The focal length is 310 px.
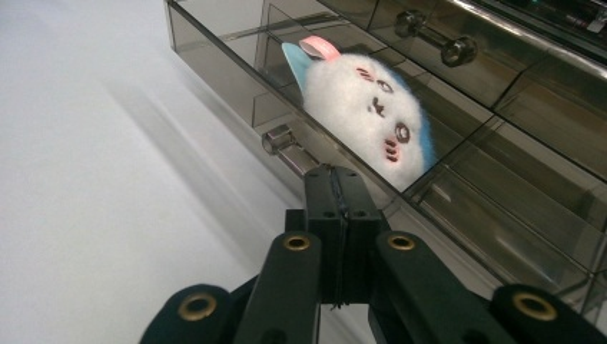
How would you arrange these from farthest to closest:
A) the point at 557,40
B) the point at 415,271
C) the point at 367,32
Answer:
the point at 367,32 > the point at 557,40 > the point at 415,271

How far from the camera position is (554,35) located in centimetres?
11.0

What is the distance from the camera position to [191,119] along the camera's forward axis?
19.2 cm

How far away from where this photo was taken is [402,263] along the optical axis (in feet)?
0.21

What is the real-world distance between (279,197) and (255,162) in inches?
1.08

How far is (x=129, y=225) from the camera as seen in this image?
13.7 cm

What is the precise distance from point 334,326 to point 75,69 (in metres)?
0.22

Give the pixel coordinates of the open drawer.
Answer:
(236, 73)

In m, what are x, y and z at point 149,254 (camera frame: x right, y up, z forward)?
(-0.065, -0.035, 0.131)

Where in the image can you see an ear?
(319, 48)

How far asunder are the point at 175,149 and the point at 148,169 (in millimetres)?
19

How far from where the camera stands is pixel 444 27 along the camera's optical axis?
0.431ft

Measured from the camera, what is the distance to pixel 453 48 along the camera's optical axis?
0.415 feet

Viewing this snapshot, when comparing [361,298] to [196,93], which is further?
[196,93]

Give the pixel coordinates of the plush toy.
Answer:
(372, 108)

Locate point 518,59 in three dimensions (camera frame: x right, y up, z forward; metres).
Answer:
(0.082, 0.043, 0.118)

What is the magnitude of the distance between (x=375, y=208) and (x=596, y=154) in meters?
0.10

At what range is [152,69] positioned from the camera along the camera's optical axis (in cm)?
21.8

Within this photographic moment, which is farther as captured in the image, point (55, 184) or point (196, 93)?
point (196, 93)

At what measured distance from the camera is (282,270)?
0.06 meters
